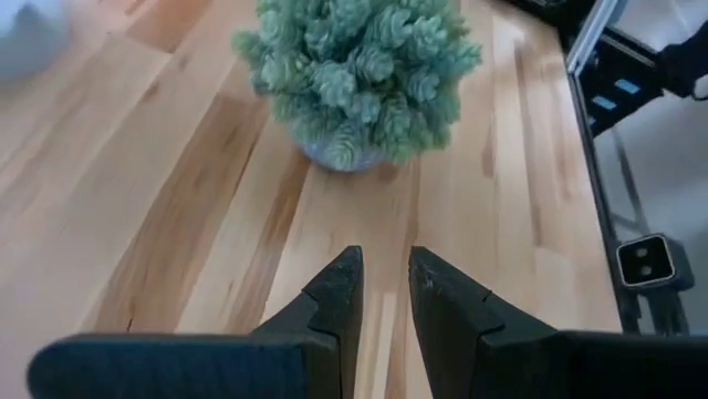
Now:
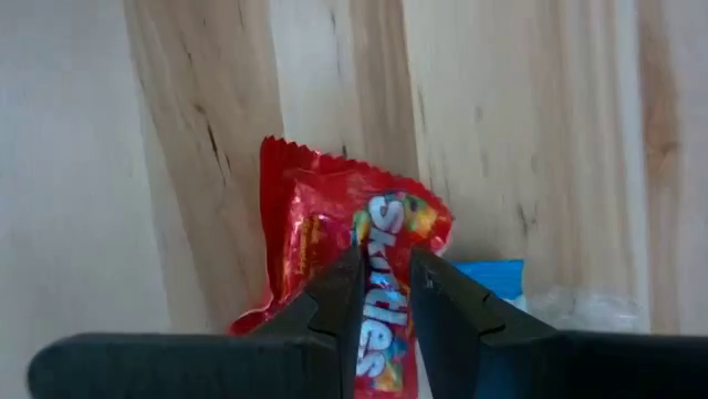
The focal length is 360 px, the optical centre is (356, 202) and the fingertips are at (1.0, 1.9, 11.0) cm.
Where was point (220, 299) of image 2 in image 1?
out of view
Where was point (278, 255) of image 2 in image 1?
out of view
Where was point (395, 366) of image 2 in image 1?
out of view
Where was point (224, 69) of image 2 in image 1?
[161, 288]
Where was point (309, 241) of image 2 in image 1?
out of view
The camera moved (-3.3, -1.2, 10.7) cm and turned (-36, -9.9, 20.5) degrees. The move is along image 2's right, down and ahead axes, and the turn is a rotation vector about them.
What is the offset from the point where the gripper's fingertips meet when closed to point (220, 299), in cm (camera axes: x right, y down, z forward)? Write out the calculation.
Same point in image 1: out of view, so can't triangulate
Depth by eye ≈ 11.6 cm
Right of the camera = (x - centre x) × depth / focal length = (220 - 356) × 11.6 / 360 = -4.4 cm
Down from the camera = (y - centre y) × depth / focal length = (299 - 202) × 11.6 / 360 = 3.1 cm
From the fingertips = (right, down, depth) - fingertips = (-4.4, 3.1, 11.6) - (1.0, 1.9, 11.0) = (-5.4, 1.2, 0.6) cm
Would the fingertips close on that exact spot? no
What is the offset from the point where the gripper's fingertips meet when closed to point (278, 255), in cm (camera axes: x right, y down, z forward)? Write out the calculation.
Same point in image 1: out of view, so can't triangulate
Depth by eye ≈ 10.6 cm
Right of the camera = (x - centre x) × depth / focal length = (278 - 356) × 10.6 / 360 = -2.3 cm
Down from the camera = (y - centre y) × depth / focal length = (255 - 202) × 10.6 / 360 = 1.6 cm
From the fingertips = (right, down, depth) - fingertips = (-2.3, 1.6, 10.6) - (1.0, 1.9, 11.0) = (-3.3, -0.3, -0.4) cm
Would the fingertips close on that exact spot? maybe
